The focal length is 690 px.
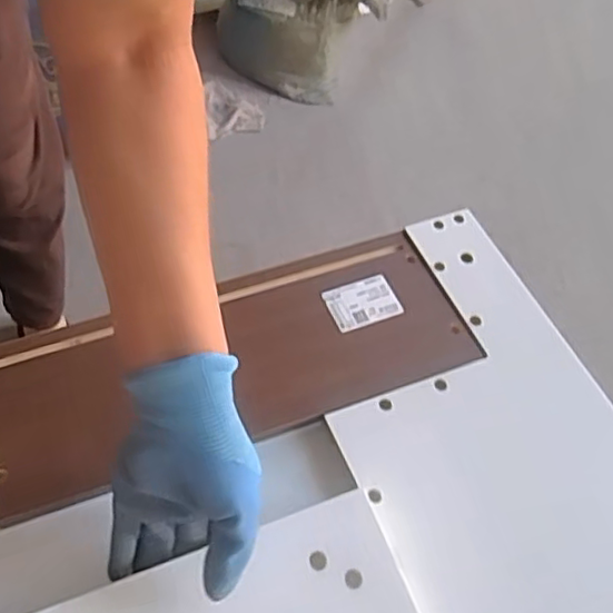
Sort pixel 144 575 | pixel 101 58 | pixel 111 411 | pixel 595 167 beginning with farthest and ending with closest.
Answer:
pixel 595 167 > pixel 111 411 > pixel 144 575 > pixel 101 58

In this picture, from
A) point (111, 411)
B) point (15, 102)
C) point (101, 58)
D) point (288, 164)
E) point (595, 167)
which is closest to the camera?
point (101, 58)

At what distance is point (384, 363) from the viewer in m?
0.595

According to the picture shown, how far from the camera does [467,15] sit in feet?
6.185

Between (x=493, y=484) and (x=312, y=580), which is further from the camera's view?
(x=493, y=484)

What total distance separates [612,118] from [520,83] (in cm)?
23.1

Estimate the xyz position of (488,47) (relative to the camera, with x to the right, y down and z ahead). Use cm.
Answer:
(47.2, -69.4, 185.2)

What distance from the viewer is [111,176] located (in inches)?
14.50

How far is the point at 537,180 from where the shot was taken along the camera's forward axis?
1545 millimetres

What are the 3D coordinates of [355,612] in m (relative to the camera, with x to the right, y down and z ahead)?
(0.027, 0.193, 0.470)

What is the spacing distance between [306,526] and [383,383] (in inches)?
5.73

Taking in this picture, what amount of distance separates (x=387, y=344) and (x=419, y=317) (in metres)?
0.038

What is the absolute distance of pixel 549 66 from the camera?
1866 mm

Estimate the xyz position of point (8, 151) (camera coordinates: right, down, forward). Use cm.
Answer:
(-32.1, -16.7, 68.7)

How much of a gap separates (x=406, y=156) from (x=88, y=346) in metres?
1.111

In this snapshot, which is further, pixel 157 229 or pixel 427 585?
pixel 427 585

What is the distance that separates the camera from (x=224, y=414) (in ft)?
1.255

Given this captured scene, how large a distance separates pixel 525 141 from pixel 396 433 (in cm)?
124.4

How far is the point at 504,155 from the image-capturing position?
157.4cm

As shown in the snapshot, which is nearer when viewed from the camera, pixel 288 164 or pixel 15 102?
pixel 15 102

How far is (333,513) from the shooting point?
1.617 ft

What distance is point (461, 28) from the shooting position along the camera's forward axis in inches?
72.46

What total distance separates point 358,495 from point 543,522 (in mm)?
153
